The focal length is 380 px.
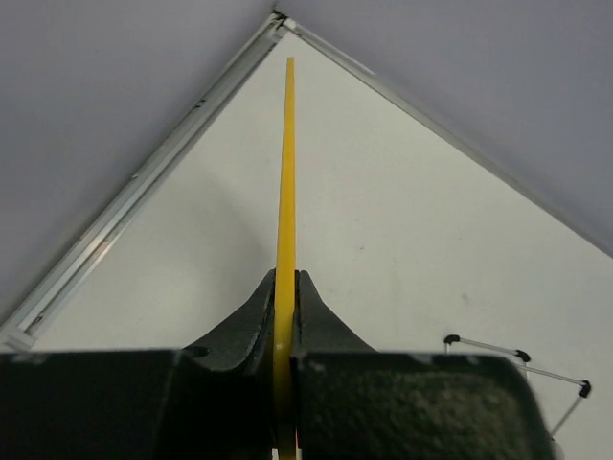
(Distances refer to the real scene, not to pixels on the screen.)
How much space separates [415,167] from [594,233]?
16.44 inches

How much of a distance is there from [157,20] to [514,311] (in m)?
0.656

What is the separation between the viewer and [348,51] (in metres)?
0.692

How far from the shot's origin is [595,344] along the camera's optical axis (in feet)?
2.159

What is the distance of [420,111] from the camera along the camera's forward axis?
0.708 metres

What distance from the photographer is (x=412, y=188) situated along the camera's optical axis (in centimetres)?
63.9

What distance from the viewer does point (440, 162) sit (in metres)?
0.678

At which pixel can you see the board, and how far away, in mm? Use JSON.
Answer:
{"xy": [345, 192], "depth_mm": 594}

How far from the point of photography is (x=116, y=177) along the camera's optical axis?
491 millimetres

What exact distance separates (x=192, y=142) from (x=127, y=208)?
0.132 meters

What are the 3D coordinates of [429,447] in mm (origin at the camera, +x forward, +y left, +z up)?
(30, -10, -17)

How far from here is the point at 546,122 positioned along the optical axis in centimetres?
62.1

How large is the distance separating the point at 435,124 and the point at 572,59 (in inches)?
8.98

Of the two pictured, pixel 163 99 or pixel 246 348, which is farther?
pixel 163 99

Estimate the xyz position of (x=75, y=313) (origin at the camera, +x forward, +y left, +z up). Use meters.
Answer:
(0.427, 0.262, -0.091)

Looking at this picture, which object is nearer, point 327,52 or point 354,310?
point 354,310

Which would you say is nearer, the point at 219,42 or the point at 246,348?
the point at 246,348

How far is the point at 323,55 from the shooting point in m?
0.672
